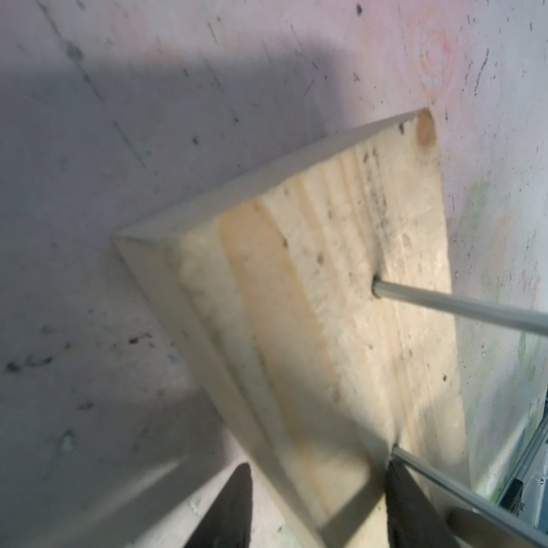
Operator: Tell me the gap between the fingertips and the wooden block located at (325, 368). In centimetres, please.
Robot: 4.0 centimetres away.
